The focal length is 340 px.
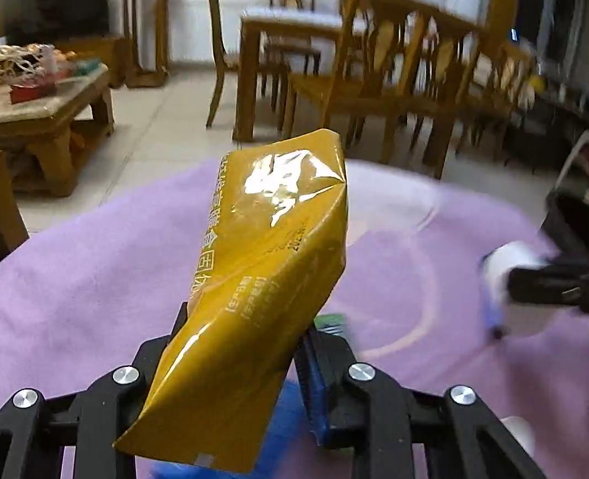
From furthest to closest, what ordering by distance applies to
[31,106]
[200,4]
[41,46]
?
[200,4] > [41,46] > [31,106]

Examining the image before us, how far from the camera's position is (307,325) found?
94 millimetres

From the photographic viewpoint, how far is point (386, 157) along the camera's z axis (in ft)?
5.54

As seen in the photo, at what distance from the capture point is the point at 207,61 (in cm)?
285.5

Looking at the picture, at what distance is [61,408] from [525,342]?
27.2cm

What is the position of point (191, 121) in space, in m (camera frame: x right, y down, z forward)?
(-0.651, -0.768, 2.050)

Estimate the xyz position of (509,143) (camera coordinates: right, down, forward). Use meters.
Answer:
(1.966, -0.820, 2.554)

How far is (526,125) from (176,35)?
320.0 cm

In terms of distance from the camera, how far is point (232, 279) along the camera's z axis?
0.09 m

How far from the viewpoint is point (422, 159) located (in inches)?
84.94

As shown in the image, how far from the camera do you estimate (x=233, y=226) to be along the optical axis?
104 millimetres

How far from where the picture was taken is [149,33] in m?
2.44

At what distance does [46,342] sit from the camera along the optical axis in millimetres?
148

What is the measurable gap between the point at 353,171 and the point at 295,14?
1.87 metres

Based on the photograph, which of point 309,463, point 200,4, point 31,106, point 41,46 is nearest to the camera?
point 309,463

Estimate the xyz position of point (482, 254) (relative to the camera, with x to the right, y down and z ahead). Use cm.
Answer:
(17.1, 1.4, 27.6)

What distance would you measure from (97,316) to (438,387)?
0.20 meters

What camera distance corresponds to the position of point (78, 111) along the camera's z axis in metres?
1.27

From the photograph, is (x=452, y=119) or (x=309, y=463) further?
(x=452, y=119)

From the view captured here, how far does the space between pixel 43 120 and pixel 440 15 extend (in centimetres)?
172.8

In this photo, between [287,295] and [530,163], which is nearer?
[287,295]

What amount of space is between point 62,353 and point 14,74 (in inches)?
74.45
